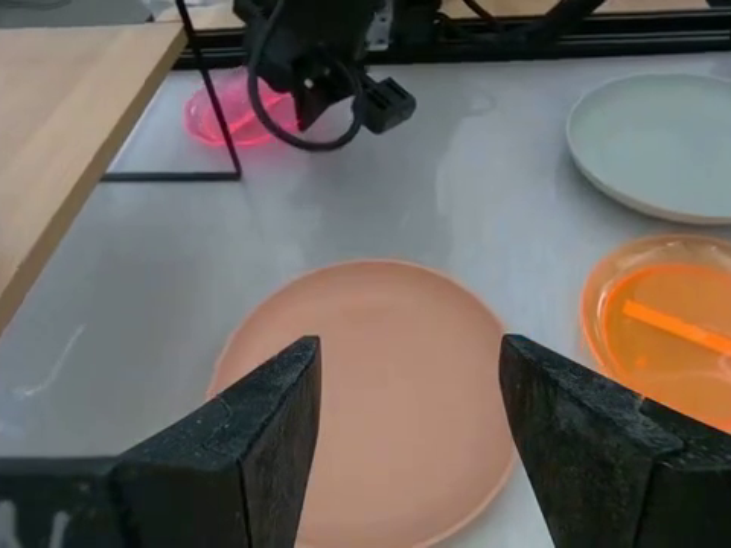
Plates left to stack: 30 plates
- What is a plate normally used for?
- A plate is normally used for serving or holding food.
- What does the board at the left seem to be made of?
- It seems to be made of wood.
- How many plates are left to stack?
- There are 30 plates left to stack.
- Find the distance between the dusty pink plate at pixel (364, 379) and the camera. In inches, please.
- 13.3 inches
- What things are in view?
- Plates, gripper fingers, a black cable, a wooden board
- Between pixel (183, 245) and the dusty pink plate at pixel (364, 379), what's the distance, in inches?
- 8.3 inches
